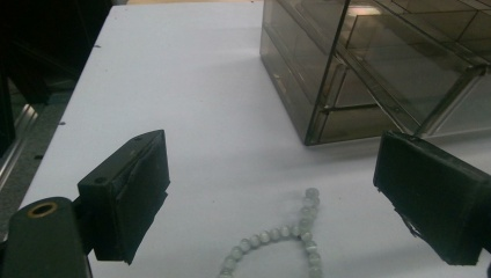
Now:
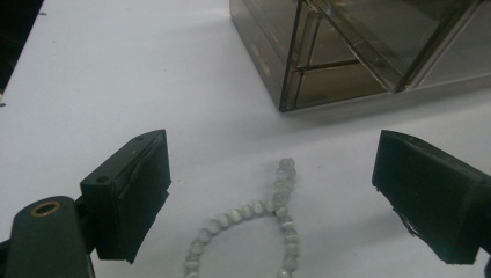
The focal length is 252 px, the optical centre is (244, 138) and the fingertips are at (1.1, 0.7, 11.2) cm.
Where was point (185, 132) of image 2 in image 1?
[219, 158]
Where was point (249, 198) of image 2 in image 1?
[276, 222]
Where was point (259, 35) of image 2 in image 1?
[288, 74]
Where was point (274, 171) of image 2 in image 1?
[300, 199]
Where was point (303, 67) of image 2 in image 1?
[329, 108]
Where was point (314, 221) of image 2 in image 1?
[336, 248]
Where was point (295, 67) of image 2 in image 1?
[322, 108]
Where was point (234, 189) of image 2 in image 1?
[263, 213]
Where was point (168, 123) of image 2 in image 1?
[204, 149]
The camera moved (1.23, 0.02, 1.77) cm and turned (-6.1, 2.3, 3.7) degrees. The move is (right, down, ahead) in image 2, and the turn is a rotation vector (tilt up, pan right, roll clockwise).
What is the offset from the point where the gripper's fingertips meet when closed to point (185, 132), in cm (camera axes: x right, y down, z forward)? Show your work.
In image 1: (219, 158)
Lens distortion: small
Corrected for the turn = (219, 158) rotated by (6.1, -2.3, -3.7) degrees = (209, 133)
Shift in x = 209 - 185 = 24 px
Pixels from centre = 209 - 244 = -35 px
Depth = (focal length * move right - pixels from centre * move ahead) / shift = (252 * 1.23 - (-35) * 1.77) / 24 = (309.96 - (-61.95)) / 24 = 371.91 / 24 = 15.5 cm
Right of the camera = (x - centre x) * depth / focal length = (185 - 244) * 15.5 / 252 = -3.6 cm
Down from the camera = (y - centre y) * depth / focal length = (132 - 138) * 15.5 / 252 = -0.4 cm
From the fingertips = (right, down, depth) - fingertips = (-3.6, -0.4, 15.5) - (1.1, 0.7, 11.2) = (-4.7, -1.1, 4.3) cm
Between the fingers? no
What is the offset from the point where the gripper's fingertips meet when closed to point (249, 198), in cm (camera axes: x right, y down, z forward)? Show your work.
In image 1: (276, 222)
Lens distortion: small
Corrected for the turn = (276, 222) rotated by (6.1, -2.3, -3.7) degrees = (269, 191)
Shift in x = 269 - 249 = 20 px
Pixels from centre = 269 - 244 = 25 px
Depth = (focal length * move right - pixels from centre * move ahead) / shift = (252 * 1.23 - 25 * 1.77) / 20 = (309.96 - 44.25) / 20 = 265.71 / 20 = 13.3 cm
Right of the camera = (x - centre x) * depth / focal length = (249 - 244) * 13.3 / 252 = 0.3 cm
Down from the camera = (y - centre y) * depth / focal length = (198 - 138) * 13.3 / 252 = 3.2 cm
From the fingertips = (right, down, depth) - fingertips = (0.3, 3.2, 13.3) - (1.1, 0.7, 11.2) = (-0.8, 2.5, 2.1) cm
Between the fingers? no
